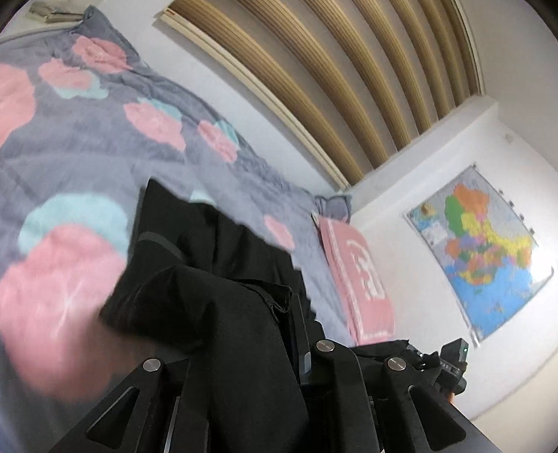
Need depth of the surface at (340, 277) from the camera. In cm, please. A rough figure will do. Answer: Roughly 97 cm
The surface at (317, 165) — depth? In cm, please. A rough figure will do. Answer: Roughly 124 cm
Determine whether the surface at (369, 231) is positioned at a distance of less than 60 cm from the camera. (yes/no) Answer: No
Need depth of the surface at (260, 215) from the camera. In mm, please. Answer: Roughly 769 mm
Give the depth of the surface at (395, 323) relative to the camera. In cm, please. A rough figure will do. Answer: Roughly 105 cm
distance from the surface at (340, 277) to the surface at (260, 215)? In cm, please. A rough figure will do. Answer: Roughly 46 cm
